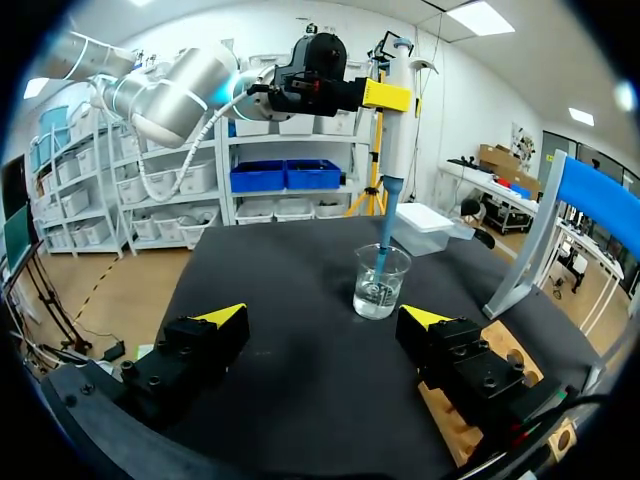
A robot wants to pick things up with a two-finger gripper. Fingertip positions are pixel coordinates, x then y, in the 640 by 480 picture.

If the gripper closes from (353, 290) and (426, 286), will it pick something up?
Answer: No

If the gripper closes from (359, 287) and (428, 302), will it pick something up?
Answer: No

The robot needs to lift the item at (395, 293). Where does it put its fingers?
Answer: [[346, 253], [417, 268]]

